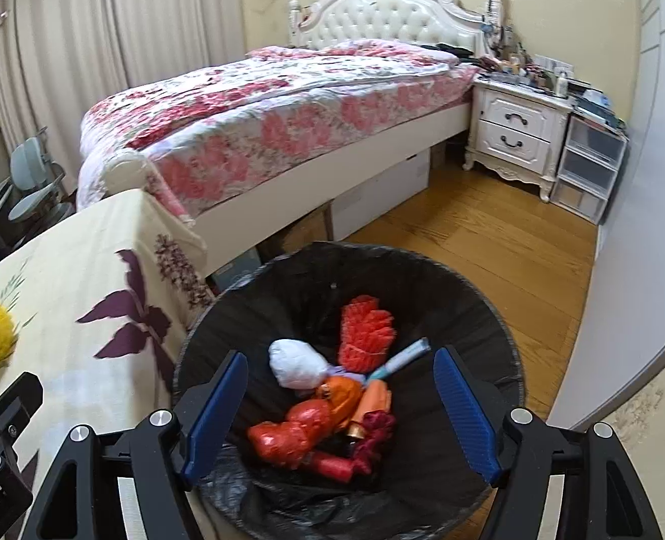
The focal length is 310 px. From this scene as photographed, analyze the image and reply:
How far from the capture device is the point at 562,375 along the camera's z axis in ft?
2.27

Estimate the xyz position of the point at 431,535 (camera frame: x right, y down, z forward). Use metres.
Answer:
(0.054, 0.145, 0.117)

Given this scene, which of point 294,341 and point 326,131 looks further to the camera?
point 326,131

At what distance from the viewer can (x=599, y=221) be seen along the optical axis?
117.7 centimetres

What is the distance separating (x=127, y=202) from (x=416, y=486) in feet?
1.31

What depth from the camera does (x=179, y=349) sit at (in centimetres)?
26.5

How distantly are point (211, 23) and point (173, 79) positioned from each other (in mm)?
1191

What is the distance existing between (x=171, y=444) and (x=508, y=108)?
5.600ft

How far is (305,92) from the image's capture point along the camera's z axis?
0.75 metres

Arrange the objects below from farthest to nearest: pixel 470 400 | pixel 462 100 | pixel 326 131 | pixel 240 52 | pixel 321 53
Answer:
1. pixel 240 52
2. pixel 321 53
3. pixel 462 100
4. pixel 326 131
5. pixel 470 400

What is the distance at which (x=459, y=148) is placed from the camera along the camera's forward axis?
169.3 centimetres

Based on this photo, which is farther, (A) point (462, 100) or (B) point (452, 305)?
(A) point (462, 100)

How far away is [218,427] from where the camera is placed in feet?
0.27

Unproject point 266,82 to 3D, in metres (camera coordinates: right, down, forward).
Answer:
(-0.190, -0.535, 0.756)

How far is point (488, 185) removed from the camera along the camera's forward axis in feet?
4.89

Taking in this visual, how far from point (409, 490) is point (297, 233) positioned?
87.7cm

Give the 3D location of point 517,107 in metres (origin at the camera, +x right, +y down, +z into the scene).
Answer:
(0.906, -0.811, 1.179)

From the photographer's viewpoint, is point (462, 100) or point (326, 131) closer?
point (326, 131)

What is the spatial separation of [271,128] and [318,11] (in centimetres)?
224.4

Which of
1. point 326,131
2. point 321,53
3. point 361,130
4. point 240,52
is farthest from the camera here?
point 240,52

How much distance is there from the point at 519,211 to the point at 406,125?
0.72 metres

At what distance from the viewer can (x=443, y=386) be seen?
0.338 ft

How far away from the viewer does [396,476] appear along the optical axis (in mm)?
202
